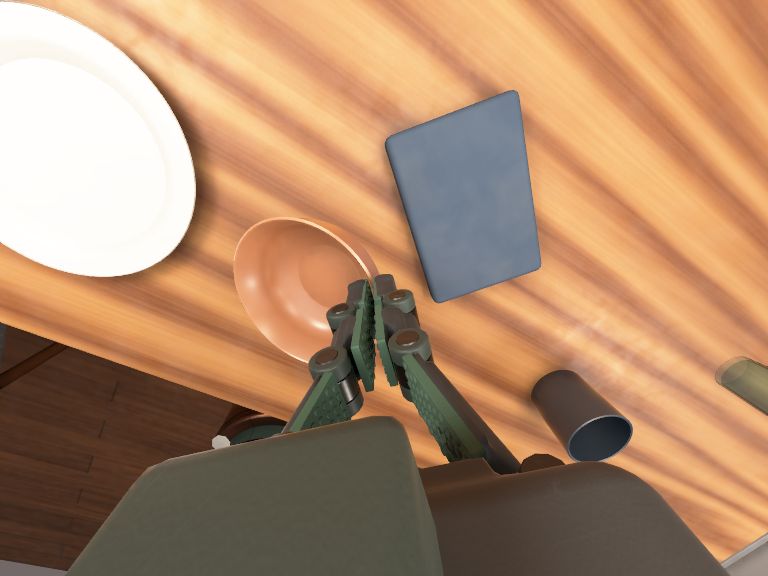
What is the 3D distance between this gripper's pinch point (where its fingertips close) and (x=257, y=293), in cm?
11.9

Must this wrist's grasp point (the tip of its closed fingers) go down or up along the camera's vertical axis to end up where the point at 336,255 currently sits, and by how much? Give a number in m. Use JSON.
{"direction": "up", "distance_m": 0.037}

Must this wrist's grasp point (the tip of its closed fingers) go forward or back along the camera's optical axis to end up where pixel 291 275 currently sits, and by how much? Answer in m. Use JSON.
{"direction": "forward", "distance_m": 0.078}

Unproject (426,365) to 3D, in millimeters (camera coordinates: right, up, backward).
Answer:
(14, -26, -97)

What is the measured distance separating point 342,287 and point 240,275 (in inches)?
3.06

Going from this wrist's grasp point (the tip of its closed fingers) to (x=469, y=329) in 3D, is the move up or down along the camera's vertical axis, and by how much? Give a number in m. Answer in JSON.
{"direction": "down", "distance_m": 0.047}

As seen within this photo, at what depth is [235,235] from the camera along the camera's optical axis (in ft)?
1.12

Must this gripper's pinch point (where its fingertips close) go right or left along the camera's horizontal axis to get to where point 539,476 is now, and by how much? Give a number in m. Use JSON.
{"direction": "right", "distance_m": 0.028}

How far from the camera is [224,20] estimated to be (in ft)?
0.88

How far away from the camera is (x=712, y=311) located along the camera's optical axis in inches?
17.22

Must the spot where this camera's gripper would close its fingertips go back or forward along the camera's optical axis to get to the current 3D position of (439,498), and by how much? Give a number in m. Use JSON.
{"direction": "back", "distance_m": 0.129}

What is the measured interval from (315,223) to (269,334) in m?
0.11

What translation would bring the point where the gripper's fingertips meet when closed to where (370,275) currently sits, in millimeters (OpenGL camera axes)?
(-3, 19, -9)

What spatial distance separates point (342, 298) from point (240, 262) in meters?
0.08

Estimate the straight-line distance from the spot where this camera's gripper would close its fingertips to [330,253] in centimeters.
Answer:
7.8

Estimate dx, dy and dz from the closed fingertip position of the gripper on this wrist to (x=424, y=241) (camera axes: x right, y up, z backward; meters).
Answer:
(0.051, 0.064, -0.161)

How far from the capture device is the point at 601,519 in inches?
1.41

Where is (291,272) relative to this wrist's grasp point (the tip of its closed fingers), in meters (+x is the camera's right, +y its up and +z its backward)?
(-0.073, 0.025, -0.077)

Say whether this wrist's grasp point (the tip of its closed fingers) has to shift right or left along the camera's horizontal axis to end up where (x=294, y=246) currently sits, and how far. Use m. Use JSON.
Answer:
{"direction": "left", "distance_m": 0.066}

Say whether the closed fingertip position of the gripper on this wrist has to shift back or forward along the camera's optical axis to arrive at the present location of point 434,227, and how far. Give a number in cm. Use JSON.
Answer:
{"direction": "forward", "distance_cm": 15.6}
